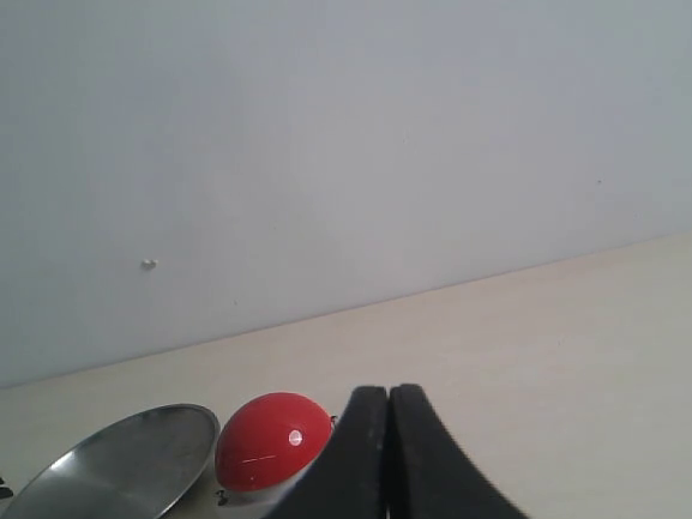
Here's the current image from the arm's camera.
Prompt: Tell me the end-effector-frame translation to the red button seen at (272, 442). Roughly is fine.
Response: 8 cm to the left, 20 cm down and 26 cm forward

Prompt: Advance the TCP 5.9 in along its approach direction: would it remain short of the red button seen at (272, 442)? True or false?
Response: True

